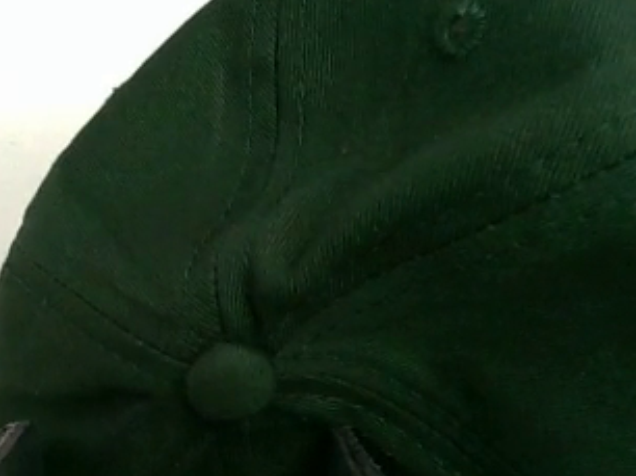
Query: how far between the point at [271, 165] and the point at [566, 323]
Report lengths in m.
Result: ~0.054 m
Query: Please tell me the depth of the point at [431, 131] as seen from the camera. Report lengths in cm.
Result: It's about 13.7 cm away.
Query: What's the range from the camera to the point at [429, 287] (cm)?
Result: Roughly 13.0 cm.
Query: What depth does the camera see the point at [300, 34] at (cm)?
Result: Roughly 14.4 cm.
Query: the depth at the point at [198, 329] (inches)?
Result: Close to 5.4 in.
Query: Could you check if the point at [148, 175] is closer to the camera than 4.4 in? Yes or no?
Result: No
